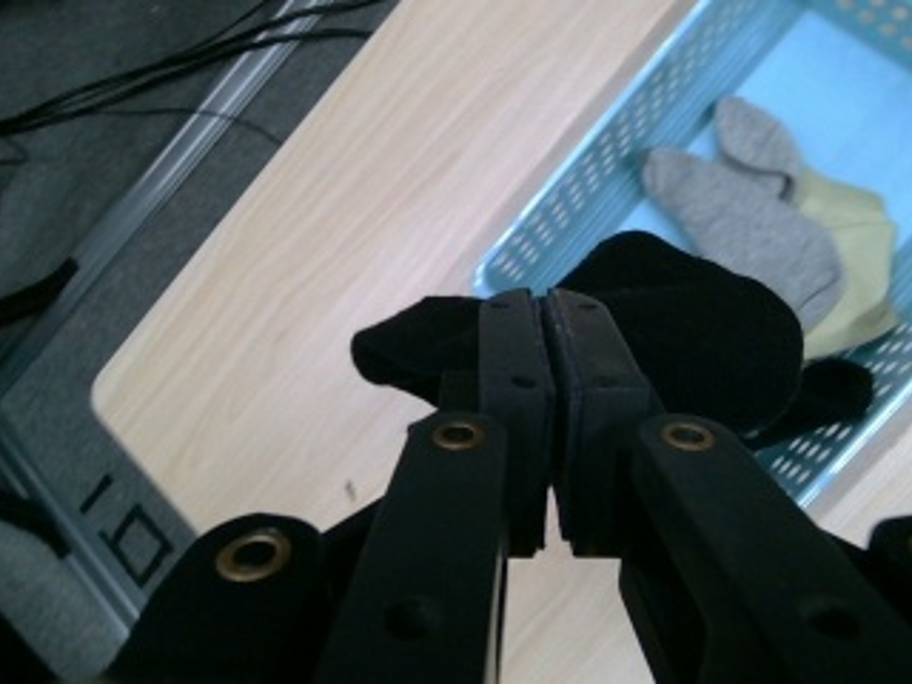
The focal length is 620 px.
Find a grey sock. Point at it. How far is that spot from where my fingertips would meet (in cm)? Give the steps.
Where the fingertips would meet: pixel (551, 353), depth ≈ 11.2 cm
Grey sock: pixel (753, 235), depth ≈ 36.3 cm
Forward = object depth - fingertip depth = 36.3 - 11.2 = 25.1 cm
Right of the fingertips ≈ 14.2 cm
Down from the fingertips ≈ -6.5 cm
Straight-line distance = sqrt(forward^2 + right^2 + down^2) = sqrt(25.1^2 + 14.2^2 + (-6.5)^2) = 29.6 cm
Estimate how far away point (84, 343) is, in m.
1.267
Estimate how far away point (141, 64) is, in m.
1.288
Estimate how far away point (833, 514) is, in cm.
38.0
